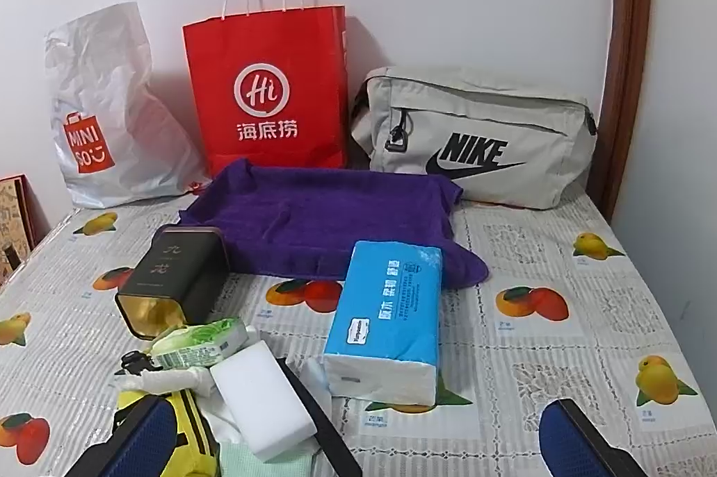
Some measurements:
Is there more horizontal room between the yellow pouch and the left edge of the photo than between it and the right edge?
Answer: no
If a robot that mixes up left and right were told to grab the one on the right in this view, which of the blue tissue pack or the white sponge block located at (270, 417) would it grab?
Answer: the white sponge block
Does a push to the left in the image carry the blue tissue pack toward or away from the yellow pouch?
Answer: toward
